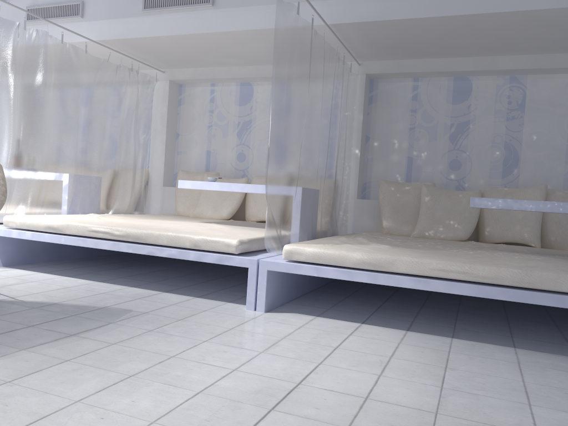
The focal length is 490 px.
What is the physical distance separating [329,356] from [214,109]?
3.93 meters

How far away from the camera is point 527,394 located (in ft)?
5.92

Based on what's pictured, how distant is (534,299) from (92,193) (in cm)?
381

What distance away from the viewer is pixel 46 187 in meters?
4.13

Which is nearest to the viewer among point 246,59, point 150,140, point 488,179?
point 488,179

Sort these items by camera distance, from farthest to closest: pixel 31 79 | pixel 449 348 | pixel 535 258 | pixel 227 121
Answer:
pixel 227 121
pixel 31 79
pixel 535 258
pixel 449 348

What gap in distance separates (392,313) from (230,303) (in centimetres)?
100

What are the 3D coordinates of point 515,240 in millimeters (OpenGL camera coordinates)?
(1863, -221, -3966)

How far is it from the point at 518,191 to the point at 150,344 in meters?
3.30

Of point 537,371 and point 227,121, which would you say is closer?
point 537,371

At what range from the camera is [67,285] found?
318 centimetres

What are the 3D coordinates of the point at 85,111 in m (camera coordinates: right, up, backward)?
(-1.81, 0.93, -4.49)

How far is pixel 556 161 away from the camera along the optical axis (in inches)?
166

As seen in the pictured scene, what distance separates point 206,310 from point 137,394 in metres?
1.18

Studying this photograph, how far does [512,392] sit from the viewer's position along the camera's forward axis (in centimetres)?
182

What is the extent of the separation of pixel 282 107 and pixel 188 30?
1.73m

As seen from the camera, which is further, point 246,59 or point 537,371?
point 246,59

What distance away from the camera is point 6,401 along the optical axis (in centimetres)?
146

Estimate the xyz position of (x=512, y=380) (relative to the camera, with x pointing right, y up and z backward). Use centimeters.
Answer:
(91, -66, -195)

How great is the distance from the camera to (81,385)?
1.62 meters

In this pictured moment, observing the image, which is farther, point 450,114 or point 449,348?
point 450,114

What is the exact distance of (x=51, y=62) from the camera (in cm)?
403

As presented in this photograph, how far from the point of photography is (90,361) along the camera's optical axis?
1836 millimetres
